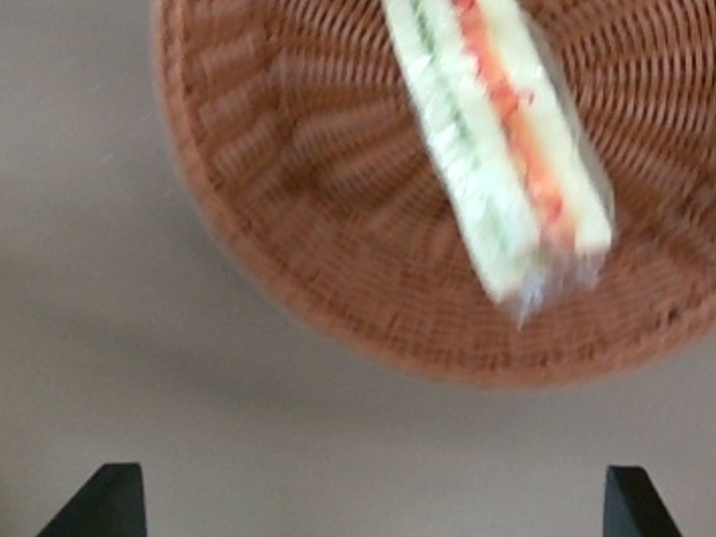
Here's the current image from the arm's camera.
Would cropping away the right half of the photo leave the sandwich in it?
no
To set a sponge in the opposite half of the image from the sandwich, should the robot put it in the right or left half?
left
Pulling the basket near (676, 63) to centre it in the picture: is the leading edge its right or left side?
left
